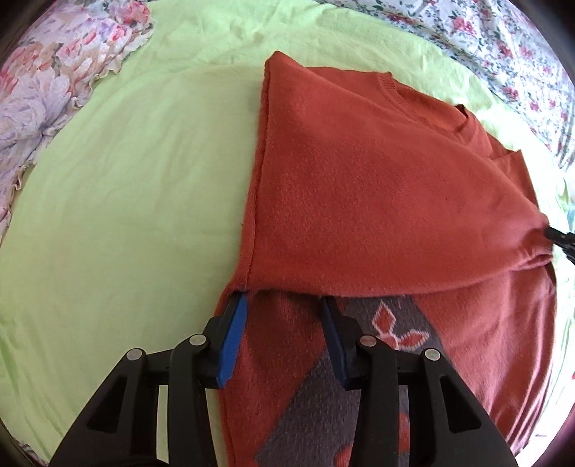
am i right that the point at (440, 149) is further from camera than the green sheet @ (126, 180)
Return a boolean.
true

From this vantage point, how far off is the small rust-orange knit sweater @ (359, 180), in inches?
5.3 in.

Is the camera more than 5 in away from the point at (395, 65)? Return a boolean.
true

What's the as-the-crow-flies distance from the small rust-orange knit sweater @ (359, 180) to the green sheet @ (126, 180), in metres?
Approximately 0.173 m.

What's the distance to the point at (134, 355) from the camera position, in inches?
Maybe 2.4 in.

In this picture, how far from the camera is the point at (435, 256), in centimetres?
Somewhere near 12.8 cm.

